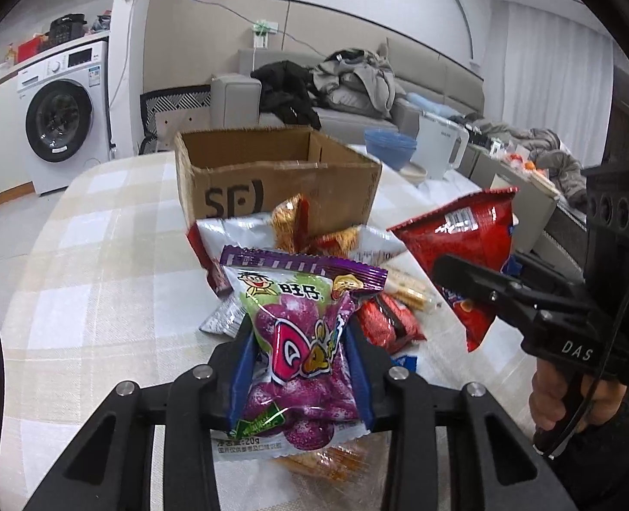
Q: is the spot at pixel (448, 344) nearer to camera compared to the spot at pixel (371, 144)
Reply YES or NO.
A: YES
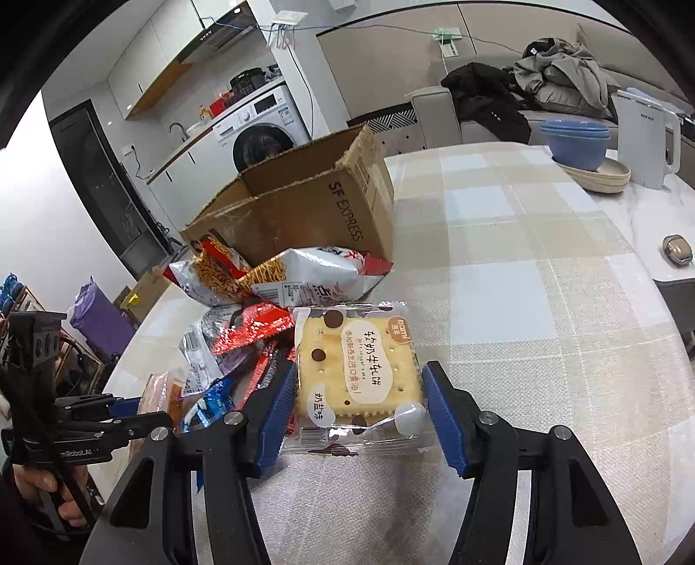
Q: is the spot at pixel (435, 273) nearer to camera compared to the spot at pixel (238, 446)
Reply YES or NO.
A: NO
